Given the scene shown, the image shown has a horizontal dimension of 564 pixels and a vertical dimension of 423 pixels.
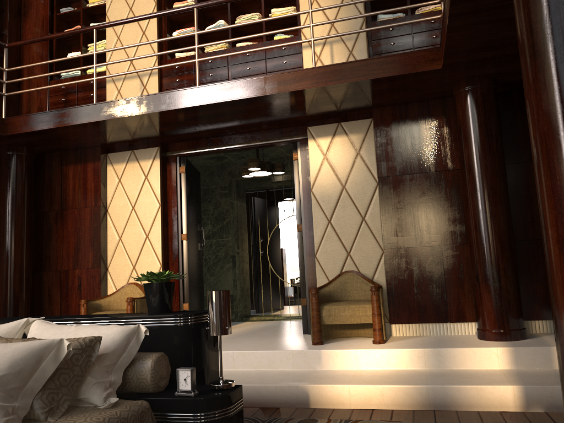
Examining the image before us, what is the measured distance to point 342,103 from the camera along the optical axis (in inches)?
160

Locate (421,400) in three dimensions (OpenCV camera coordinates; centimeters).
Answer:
(80, 109, 281)

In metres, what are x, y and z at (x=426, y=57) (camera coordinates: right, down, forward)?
(1.03, -1.11, 3.50)

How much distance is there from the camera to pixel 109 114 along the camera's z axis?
13.6 ft

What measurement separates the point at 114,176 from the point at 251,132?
1468 mm

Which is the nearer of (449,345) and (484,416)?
(484,416)

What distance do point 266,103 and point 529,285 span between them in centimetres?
249

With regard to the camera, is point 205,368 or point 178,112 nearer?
point 205,368

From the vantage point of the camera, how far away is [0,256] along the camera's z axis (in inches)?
181

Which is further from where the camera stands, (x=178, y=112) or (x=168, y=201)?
(x=168, y=201)

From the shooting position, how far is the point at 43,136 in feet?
14.8

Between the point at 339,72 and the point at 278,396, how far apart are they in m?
2.32

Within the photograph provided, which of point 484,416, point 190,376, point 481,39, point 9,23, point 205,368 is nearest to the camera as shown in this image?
point 190,376

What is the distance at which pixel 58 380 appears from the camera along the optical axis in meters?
1.69

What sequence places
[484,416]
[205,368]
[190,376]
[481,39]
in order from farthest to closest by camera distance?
[481,39], [484,416], [205,368], [190,376]

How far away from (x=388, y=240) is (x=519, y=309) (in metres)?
1.10

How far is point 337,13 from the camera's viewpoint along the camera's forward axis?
14.8 ft

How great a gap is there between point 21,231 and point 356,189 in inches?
126

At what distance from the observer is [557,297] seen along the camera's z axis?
1.49m

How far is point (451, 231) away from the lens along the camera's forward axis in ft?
12.9

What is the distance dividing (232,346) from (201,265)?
1728 millimetres

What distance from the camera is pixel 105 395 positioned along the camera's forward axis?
1769 millimetres

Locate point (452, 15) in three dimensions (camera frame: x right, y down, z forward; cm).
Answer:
(96, -110, 274)
